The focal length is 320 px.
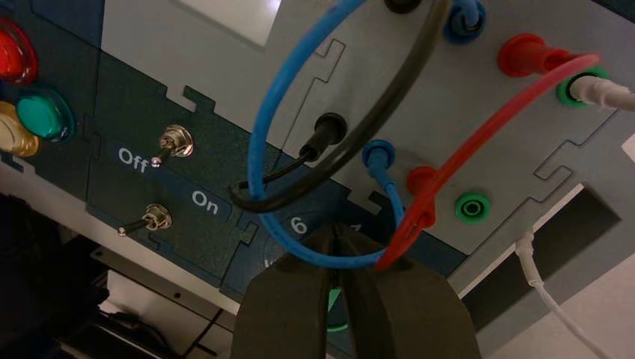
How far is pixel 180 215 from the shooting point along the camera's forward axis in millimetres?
179

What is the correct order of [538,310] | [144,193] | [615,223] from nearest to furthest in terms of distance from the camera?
[615,223]
[538,310]
[144,193]

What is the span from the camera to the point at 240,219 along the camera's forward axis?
16.8cm

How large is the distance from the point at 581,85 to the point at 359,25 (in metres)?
0.075

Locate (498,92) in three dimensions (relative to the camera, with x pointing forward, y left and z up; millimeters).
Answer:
(113, -66, 32)

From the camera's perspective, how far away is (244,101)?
14.0 centimetres

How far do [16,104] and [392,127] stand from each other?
0.621 ft

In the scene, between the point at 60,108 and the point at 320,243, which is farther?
the point at 60,108

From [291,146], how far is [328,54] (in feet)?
0.139

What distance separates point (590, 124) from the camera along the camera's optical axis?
0.361 feet

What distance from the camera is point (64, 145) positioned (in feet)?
0.588

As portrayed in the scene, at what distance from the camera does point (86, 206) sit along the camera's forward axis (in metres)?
0.198

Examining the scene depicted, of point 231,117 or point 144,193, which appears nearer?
point 231,117

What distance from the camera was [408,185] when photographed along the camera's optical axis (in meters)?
0.134

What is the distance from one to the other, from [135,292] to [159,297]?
0.045 m

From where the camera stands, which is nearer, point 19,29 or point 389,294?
point 389,294

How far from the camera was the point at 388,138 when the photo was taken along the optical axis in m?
0.130

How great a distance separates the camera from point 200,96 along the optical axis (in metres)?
0.145

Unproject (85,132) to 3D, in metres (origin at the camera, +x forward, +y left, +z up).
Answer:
(0.171, 0.124, 0.026)

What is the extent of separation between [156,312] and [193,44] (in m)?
0.496

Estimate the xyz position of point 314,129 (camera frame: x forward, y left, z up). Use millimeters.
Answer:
(136, 0, 22)

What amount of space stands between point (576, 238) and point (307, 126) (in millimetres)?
125

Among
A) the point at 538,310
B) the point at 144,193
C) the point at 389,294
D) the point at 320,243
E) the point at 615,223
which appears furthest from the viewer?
the point at 144,193
